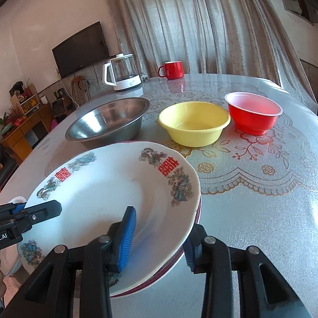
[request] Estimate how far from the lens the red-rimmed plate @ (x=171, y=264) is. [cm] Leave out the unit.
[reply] 8.4
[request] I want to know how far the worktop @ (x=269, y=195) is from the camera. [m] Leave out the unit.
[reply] 0.141
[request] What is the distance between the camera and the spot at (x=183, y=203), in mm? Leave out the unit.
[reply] 116
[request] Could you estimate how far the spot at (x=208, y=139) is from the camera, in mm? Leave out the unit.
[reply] 204
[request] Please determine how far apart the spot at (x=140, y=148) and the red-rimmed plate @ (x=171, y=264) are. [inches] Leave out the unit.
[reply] 5.3
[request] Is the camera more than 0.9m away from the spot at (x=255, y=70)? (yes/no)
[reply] Yes.
